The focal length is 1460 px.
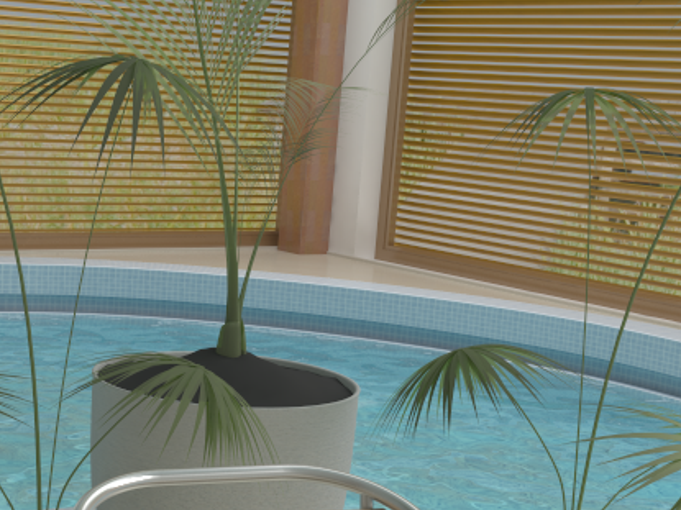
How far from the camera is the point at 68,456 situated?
609 centimetres

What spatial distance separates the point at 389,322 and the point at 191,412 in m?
6.34

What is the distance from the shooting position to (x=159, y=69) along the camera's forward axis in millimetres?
2514

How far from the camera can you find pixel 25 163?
56.2 ft

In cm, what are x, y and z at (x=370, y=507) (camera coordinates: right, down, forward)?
(5, 43, 245)

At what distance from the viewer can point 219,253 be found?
11.6 meters

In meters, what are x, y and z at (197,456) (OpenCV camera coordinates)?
(-0.32, 0.46, 3.26)

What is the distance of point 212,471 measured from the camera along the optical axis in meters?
2.38

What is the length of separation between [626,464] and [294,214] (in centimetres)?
556

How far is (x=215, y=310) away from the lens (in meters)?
9.89

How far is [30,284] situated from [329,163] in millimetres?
3275

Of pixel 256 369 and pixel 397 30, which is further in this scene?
pixel 397 30

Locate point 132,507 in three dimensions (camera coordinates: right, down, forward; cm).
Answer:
(-48, 59, 334)

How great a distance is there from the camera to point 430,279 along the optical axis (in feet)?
36.1

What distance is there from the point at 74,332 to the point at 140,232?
8.49ft

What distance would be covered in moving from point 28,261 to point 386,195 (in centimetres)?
338

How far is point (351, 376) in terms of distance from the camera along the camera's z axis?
8.37 m

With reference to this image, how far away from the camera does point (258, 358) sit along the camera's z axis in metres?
3.52

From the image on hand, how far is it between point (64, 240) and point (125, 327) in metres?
1.92
